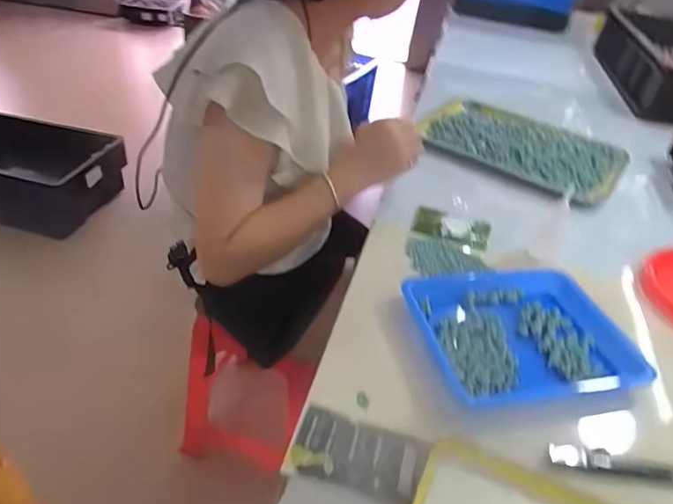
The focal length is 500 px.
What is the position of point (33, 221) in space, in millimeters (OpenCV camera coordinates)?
(-1239, -124, 1976)

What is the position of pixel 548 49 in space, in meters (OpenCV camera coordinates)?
(0.675, -0.649, 1.642)

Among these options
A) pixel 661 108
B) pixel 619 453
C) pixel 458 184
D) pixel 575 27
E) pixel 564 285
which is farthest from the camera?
pixel 575 27

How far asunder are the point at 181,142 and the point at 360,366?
40.0 cm

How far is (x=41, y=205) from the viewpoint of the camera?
6.440ft

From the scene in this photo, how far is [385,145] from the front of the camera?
0.67 metres

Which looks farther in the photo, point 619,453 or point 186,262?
point 186,262

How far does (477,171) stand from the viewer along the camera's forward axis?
88.0 cm

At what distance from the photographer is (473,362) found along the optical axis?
1.612ft

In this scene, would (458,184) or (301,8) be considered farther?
(458,184)

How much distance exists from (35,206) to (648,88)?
2098mm

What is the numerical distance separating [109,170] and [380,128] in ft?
5.16

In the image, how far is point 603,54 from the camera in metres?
1.59

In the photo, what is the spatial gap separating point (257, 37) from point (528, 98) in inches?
53.19

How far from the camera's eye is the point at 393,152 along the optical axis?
0.66 meters

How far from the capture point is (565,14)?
1.84m

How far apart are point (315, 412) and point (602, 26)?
5.307 feet

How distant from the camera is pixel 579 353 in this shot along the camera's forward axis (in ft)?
1.73

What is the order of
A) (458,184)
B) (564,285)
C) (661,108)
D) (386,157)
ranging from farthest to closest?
1. (661,108)
2. (458,184)
3. (386,157)
4. (564,285)

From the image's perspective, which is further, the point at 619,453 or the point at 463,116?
the point at 463,116

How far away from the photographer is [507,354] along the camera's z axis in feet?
1.68

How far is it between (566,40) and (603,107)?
24.8cm

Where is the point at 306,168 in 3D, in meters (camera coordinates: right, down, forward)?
(-0.046, -0.123, 0.735)
